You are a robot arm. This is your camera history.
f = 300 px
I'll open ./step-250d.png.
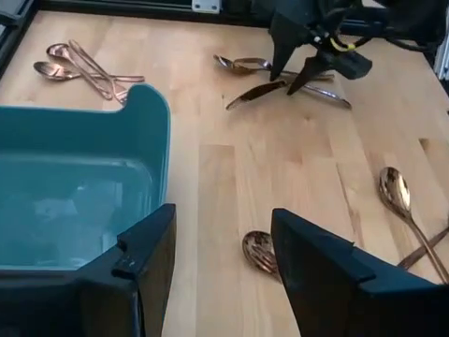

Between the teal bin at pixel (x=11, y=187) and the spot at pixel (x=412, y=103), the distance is 60.3 centimetres.
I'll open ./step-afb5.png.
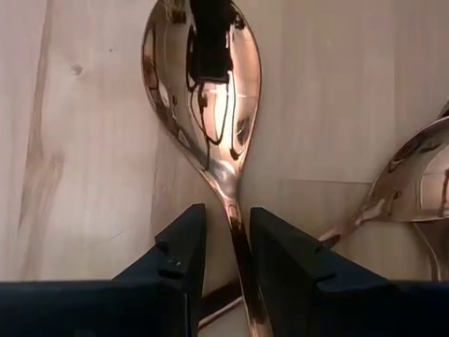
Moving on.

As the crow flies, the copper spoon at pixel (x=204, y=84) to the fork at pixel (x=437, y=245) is 10.7 centimetres.
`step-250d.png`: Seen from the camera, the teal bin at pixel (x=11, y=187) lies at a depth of 33.8 centimetres.
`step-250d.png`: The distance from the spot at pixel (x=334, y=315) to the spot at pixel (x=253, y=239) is 26.8 centimetres.
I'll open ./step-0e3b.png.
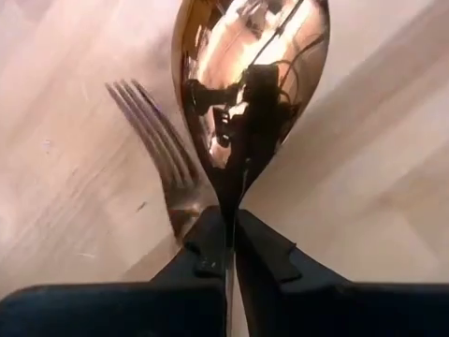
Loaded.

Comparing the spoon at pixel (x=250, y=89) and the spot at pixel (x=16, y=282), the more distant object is the spot at pixel (x=16, y=282).
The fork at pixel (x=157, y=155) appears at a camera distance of 13.1 centimetres.
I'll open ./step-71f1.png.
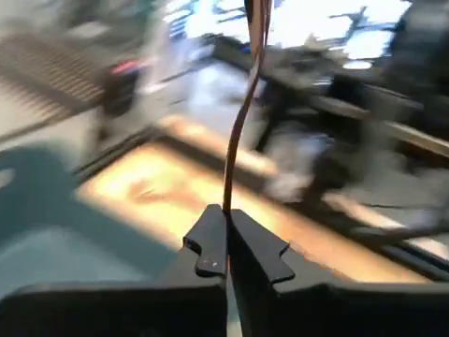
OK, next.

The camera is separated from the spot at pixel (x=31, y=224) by 33.5 centimetres.
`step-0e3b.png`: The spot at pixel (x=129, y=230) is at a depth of 14.1 centimetres.
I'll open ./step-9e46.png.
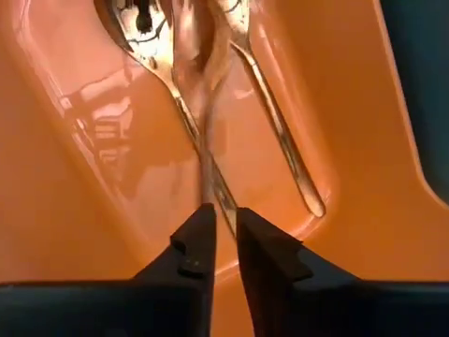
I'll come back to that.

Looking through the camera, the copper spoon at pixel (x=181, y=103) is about 19.7 centimetres away.
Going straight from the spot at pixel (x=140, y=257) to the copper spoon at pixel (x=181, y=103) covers 11.1 centimetres.
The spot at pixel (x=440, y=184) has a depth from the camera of 17.0 centimetres.
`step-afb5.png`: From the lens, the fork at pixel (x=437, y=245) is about 12.1 centimetres away.
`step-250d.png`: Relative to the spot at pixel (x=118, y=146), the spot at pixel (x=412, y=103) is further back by 16.0 centimetres.
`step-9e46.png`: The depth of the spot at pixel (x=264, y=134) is 21.5 centimetres.
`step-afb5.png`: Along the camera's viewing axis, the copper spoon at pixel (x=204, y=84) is 10.4 centimetres out.
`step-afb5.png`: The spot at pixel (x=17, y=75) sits 11.0 centimetres from the camera.
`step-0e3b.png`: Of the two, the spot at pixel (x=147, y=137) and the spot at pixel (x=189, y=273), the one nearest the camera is the spot at pixel (x=189, y=273).
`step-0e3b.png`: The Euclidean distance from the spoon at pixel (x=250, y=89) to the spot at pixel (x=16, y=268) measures 14.2 centimetres.
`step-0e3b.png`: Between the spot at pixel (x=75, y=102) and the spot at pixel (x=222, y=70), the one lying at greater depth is the spot at pixel (x=75, y=102).
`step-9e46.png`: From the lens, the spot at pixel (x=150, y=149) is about 20.0 centimetres away.
